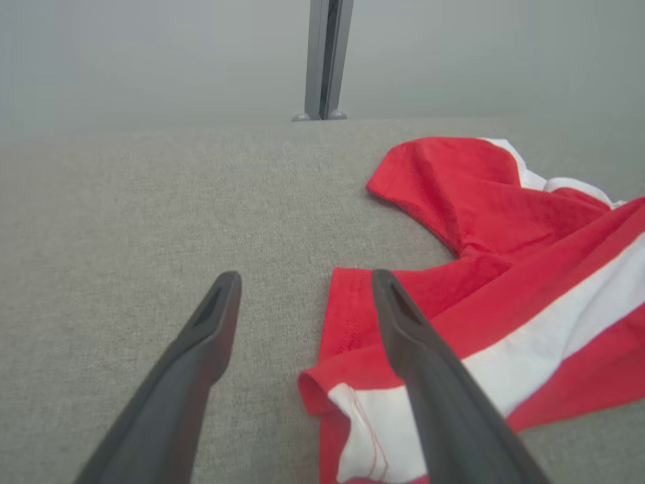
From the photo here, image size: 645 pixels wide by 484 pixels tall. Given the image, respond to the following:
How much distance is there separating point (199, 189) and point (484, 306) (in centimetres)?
22.0

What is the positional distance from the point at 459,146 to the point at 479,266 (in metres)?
0.134

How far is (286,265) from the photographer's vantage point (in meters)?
0.219

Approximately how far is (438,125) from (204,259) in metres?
0.318

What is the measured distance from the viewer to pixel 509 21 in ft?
1.948

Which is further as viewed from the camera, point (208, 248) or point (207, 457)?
point (208, 248)

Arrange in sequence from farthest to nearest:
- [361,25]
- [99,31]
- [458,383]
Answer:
[361,25] → [99,31] → [458,383]

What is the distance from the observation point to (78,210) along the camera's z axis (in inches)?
9.59

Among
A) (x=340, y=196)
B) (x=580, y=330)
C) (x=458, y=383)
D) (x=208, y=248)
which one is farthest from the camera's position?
(x=340, y=196)

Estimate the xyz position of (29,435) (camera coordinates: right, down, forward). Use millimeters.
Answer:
(-135, 90, 145)

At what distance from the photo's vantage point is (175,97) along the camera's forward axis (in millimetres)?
575

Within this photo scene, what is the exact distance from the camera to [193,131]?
338 millimetres

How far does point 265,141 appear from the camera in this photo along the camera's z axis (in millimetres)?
335

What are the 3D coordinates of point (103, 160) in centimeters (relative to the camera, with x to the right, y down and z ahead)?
(-20.0, -7.4, 29.3)

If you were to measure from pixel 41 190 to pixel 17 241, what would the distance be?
0.060 metres

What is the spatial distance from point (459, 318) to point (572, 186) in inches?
6.06

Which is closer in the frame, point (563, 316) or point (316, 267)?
point (563, 316)

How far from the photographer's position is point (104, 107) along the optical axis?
1.832 feet

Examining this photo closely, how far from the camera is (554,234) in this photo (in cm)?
23.0

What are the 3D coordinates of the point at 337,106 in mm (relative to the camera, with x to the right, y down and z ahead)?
(30, -273, 668)

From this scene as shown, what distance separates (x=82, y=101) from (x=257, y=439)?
0.639 metres

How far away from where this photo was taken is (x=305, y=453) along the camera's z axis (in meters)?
0.153

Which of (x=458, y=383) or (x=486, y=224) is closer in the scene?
(x=458, y=383)
